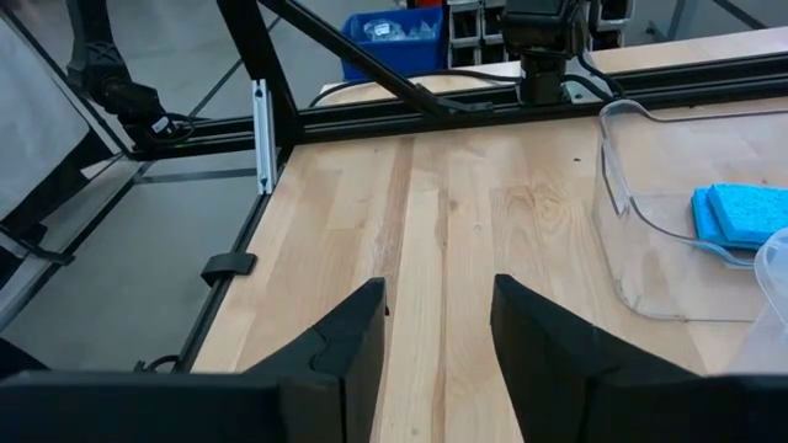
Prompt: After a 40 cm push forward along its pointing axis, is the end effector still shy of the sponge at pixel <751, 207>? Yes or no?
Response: no

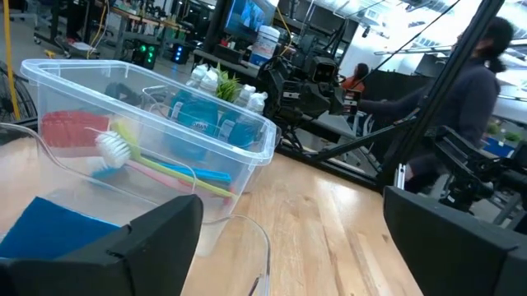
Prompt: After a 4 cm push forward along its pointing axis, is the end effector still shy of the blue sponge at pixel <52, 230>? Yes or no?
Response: yes

